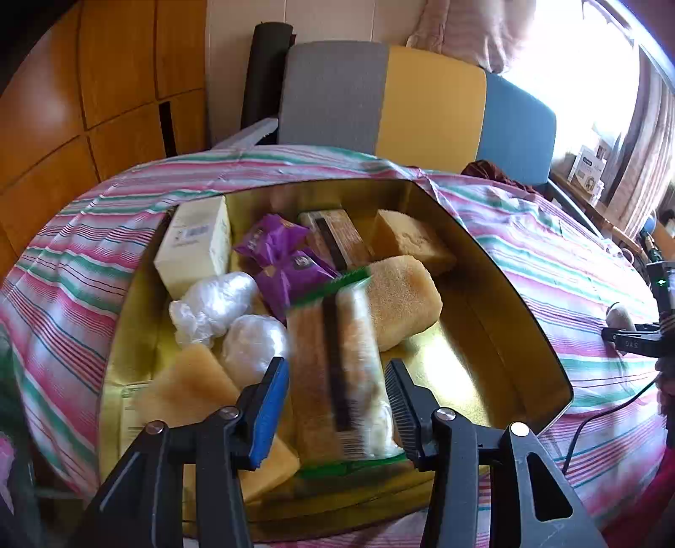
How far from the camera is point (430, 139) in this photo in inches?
30.37

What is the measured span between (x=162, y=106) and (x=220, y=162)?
0.753 meters

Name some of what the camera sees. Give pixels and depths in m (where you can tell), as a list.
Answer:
- gold tin (506, 295): 0.170 m
- black cable (613, 410)
- cream box (195, 244): 0.177 m
- long clear snack packet (333, 329)

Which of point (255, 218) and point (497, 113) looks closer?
point (255, 218)

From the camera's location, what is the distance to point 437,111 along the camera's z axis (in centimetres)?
70.1

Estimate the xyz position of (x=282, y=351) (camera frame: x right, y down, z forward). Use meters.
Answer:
(-0.029, 0.031, 0.137)

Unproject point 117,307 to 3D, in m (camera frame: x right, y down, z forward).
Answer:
(-0.220, 0.013, 0.193)

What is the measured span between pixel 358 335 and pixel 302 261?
3.35 inches

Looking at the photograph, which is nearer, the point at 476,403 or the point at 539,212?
the point at 476,403

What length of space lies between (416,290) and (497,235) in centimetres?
23.7

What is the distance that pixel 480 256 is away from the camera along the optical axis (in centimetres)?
19.2

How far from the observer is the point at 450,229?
0.732 ft

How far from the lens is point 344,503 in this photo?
11.2 centimetres

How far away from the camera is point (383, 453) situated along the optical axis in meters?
0.098

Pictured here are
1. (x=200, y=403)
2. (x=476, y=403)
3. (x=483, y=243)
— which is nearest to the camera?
(x=200, y=403)

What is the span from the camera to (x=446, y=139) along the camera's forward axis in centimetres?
75.8

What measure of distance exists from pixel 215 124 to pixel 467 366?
4.955 ft

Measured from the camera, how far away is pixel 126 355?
4.86 inches
